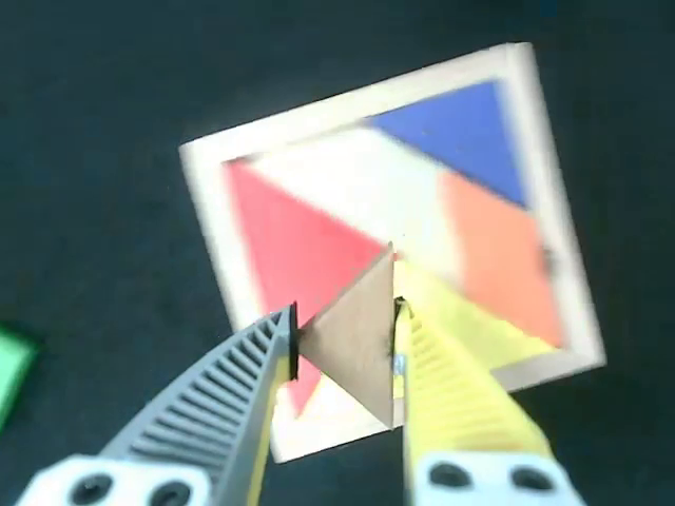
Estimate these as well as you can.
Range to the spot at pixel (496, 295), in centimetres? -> 18 centimetres
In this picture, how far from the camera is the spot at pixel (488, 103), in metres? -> 0.17 metres
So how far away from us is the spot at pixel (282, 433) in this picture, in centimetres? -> 18 centimetres
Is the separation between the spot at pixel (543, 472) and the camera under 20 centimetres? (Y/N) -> Y
